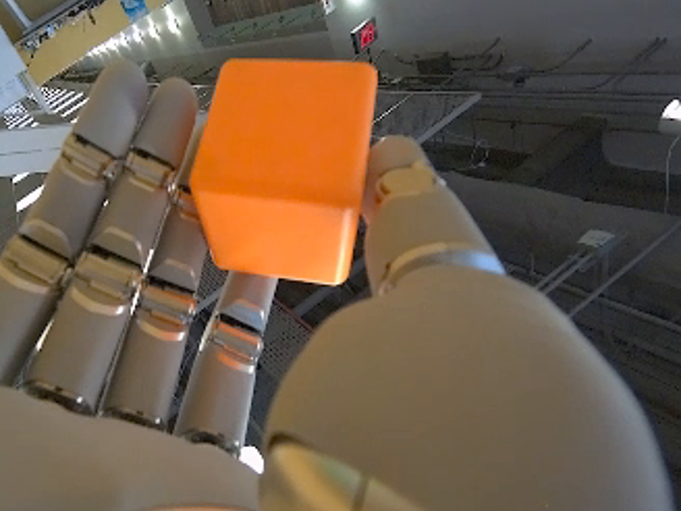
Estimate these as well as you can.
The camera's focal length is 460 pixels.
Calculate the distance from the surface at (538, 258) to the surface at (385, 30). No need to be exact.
I'd say 3.3 metres.

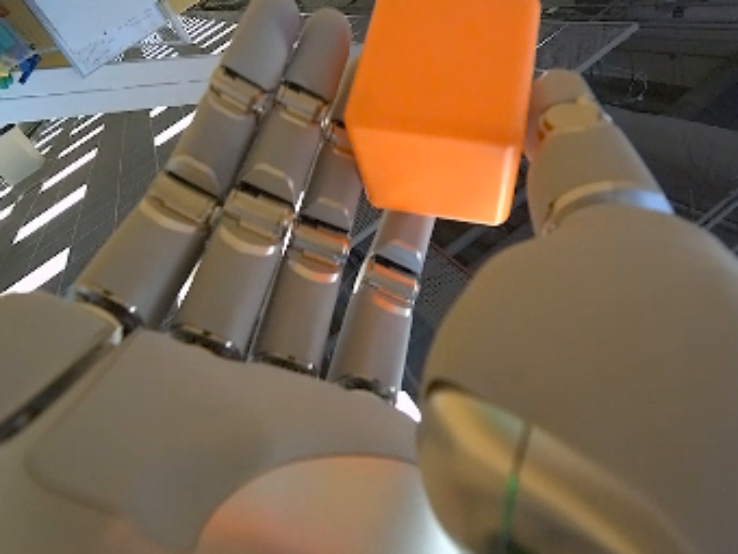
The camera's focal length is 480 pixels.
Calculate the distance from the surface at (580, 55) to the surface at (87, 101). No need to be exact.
I'd say 4.2 metres.

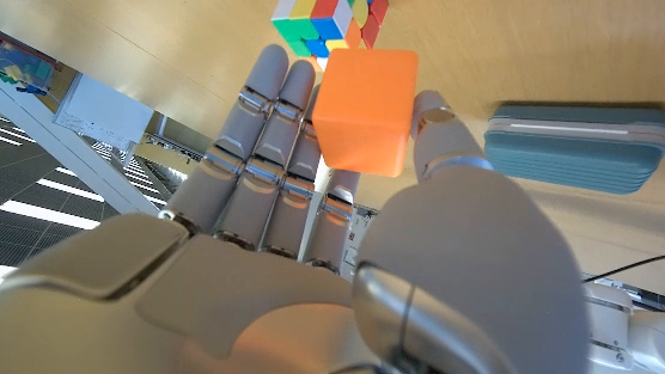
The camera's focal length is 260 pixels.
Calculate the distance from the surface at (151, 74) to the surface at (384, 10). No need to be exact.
I'd say 0.7 metres.

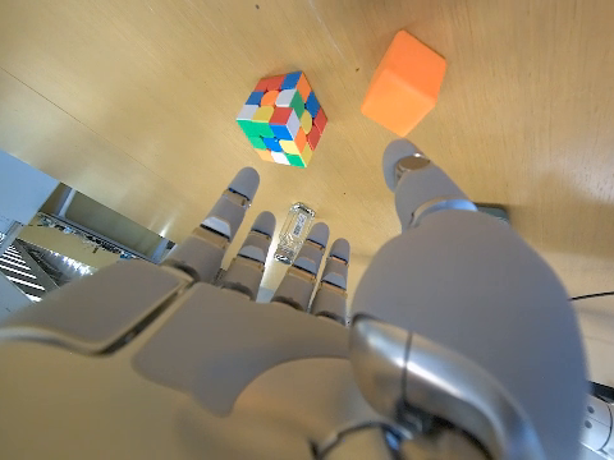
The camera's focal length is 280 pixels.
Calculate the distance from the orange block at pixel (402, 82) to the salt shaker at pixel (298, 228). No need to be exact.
I'd say 0.3 metres.

